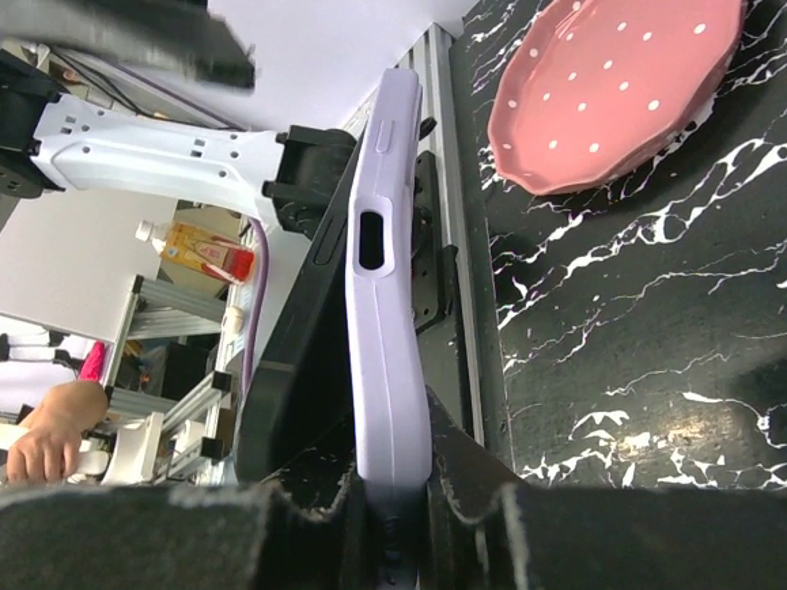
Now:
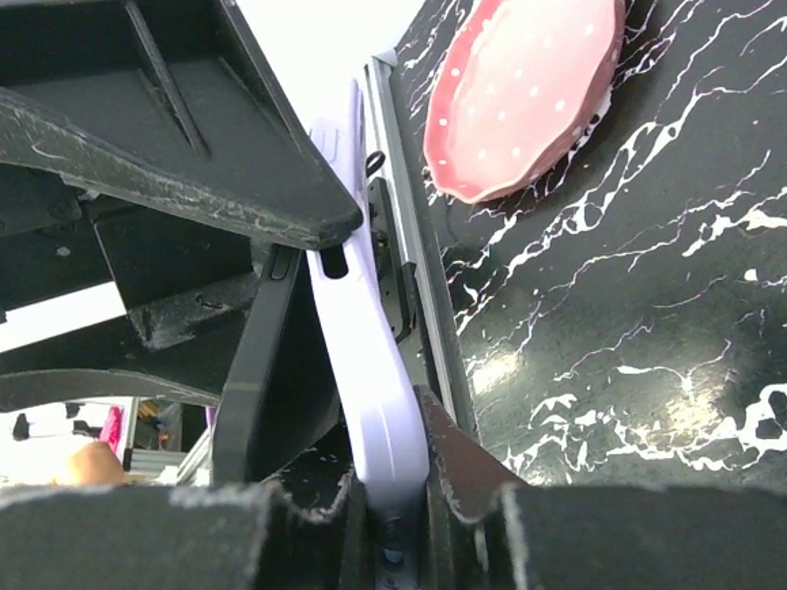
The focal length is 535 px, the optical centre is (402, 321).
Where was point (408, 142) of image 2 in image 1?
[464, 117]
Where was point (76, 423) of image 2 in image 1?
[58, 352]
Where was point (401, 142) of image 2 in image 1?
[455, 114]
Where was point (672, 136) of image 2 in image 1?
[782, 157]
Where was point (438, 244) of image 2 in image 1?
[487, 230]
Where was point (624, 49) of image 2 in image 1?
[737, 55]
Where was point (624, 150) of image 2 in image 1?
[722, 164]
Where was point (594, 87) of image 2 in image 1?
[699, 93]
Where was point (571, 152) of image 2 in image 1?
[657, 158]
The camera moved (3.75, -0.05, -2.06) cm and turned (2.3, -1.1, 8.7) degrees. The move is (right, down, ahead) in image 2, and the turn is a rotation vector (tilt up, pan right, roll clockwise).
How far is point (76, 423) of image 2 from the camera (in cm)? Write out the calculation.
Match in image 1: (58, 352)
Lens distortion: small
Without the rotation = (58, 352) rotated by (-2.3, 1.1, -8.7) degrees = (81, 424)
Shift in x = 81 - 76 = 5 px, too small to triangulate
Estimated depth ≈ 268.9 cm
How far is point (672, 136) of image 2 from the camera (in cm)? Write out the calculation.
Match in image 1: (782, 157)
Lens distortion: small
Without the rotation = (782, 157) rotated by (-2.3, 1.1, -8.7) degrees = (765, 122)
Shift in x = 765 - 672 = 93 px
Pixels from centre = 765 - 402 = 363 px
Depth = (focal length · move right - pixels from centre · move ahead) / shift = (535 · 3.75 - 363 · (-2.06)) / 93 = (2006.25 - (-747.78)) / 93 = 2754.03 / 93 = 29.6 cm
